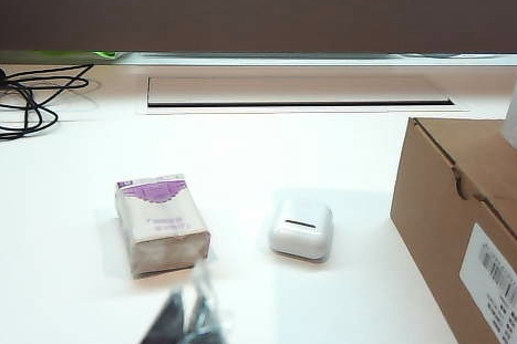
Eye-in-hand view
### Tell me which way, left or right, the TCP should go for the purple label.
left

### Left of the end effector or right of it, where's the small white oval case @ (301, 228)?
right

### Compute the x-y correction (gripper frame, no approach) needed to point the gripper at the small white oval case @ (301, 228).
right: 0.051 metres, down: 0.159 metres

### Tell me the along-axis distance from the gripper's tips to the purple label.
0.229 metres

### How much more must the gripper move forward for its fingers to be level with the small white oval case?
0.201 metres

